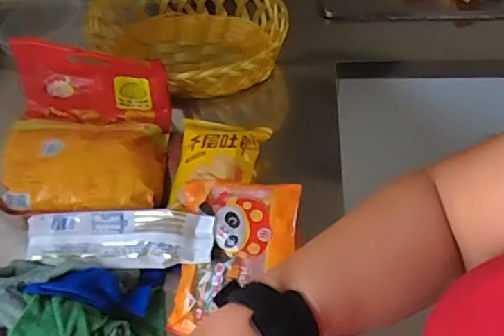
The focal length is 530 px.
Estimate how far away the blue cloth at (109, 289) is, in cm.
59.0
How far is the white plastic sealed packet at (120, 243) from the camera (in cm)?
61.2
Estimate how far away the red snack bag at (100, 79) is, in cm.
72.5
